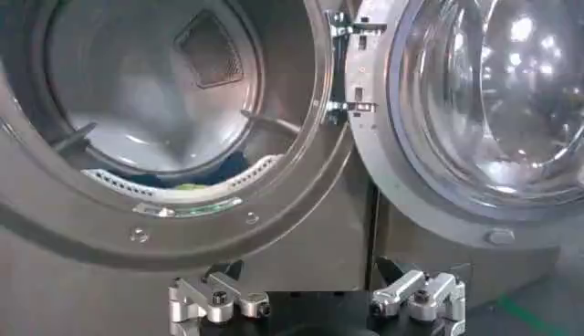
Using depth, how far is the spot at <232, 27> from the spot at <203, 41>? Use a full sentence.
Measured point to point, the spot at <232, 27> and the spot at <203, 41> are 2.9 centimeters apart.

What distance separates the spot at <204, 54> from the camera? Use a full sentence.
The camera sees the spot at <204, 54> at a depth of 27.7 centimeters.

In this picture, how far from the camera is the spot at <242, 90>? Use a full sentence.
The spot at <242, 90> appears at a camera distance of 29.0 centimeters.

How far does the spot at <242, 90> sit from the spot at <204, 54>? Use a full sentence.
From the spot at <204, 54> to the spot at <242, 90> it is 4.6 centimeters.

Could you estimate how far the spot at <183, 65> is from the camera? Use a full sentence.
The distance from the camera to the spot at <183, 65> is 27.5 centimeters.

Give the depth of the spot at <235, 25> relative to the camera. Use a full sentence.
The spot at <235, 25> appears at a camera distance of 27.5 centimeters.

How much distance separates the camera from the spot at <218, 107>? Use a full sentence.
The distance from the camera to the spot at <218, 107> is 28.7 centimeters.

